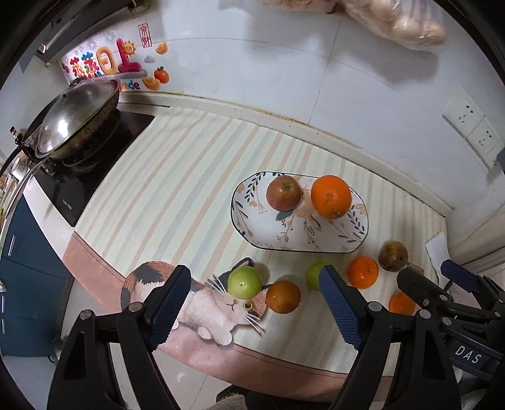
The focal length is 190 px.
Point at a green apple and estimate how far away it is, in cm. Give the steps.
Pixel: (244, 281)
Opposite edges: (228, 283), (262, 283)
Span in pixels = 262 - 228 = 34 px
Physical span ≈ 5.1 cm
Distance from the camera = focal length * physical span / span in pixels = 190 * 5.1 / 34 = 28.5 cm
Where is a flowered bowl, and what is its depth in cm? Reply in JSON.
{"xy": [300, 229], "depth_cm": 35.8}
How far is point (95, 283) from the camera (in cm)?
29.0
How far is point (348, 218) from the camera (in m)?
0.371
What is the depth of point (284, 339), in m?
0.281
